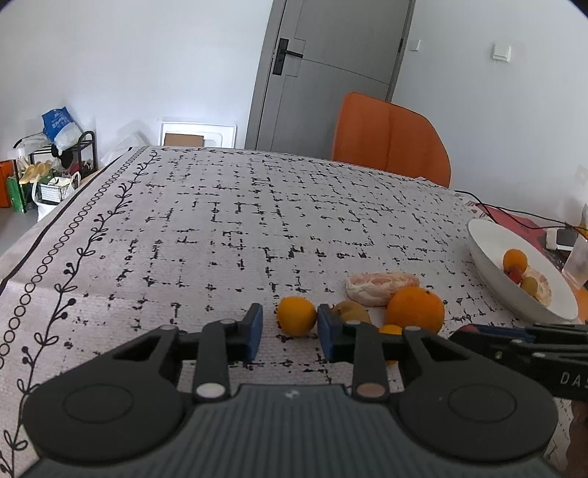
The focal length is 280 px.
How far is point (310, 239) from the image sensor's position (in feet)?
0.820

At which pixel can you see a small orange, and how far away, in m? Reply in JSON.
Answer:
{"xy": [296, 315], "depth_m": 0.156}

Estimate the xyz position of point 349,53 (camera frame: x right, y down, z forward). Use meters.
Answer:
(0.354, -1.167, 1.332)

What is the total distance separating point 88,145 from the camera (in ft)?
4.104

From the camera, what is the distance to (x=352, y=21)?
1.202 meters

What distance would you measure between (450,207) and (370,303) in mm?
357

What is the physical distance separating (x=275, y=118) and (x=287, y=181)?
1.343 metres

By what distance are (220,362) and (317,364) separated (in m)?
0.092

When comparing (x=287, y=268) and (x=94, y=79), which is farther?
(x=94, y=79)

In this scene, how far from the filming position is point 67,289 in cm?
13.8

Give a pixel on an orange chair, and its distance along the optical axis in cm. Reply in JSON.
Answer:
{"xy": [390, 138], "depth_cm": 77.9}

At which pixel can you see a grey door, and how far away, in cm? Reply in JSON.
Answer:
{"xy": [331, 70], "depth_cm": 138.5}

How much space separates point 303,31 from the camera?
3.975 feet

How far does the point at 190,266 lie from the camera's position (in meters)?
0.189

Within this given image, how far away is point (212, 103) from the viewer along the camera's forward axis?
4.569ft

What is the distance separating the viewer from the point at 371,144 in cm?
73.4

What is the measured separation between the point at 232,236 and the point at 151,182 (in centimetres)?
14.7

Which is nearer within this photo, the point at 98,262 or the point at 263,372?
the point at 263,372

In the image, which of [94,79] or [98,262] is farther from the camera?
[94,79]

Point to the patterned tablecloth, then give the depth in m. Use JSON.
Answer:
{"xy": [228, 228], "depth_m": 0.238}

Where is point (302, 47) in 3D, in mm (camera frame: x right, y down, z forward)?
(62, -1140, 1275)
